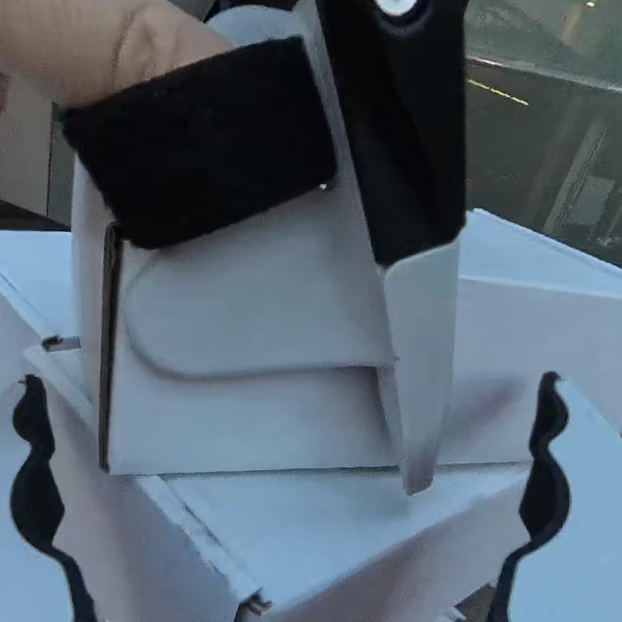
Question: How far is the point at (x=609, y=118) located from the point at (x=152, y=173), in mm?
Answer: ~2212mm.

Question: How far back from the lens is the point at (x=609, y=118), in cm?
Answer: ~201.4cm.

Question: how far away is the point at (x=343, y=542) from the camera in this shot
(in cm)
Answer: ~12.2cm.

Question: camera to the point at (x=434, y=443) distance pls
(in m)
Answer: ~0.126m.

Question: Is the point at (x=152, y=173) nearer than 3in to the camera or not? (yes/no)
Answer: No.

